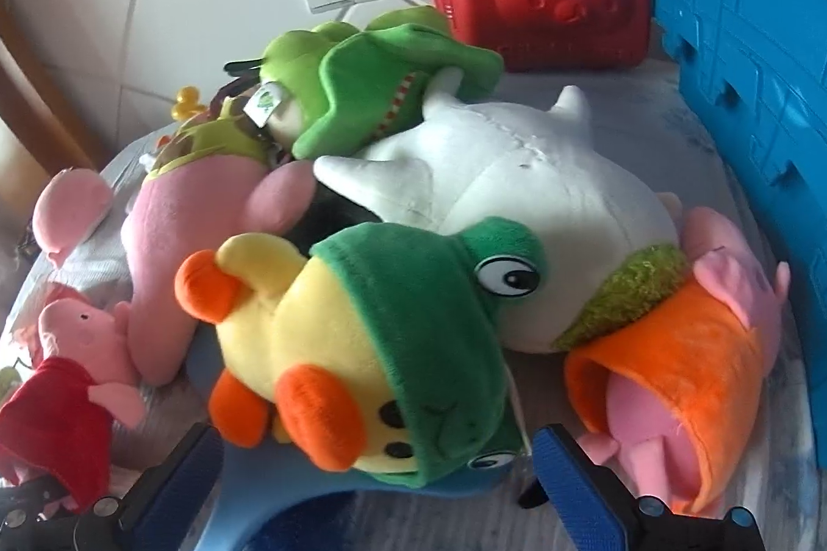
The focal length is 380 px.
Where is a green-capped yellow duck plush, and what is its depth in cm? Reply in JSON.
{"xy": [371, 341], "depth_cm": 12.7}
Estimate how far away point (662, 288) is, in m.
0.145
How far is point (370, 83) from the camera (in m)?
0.247
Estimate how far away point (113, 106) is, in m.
0.635
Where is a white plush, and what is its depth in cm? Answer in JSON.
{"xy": [527, 165], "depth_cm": 17.1}
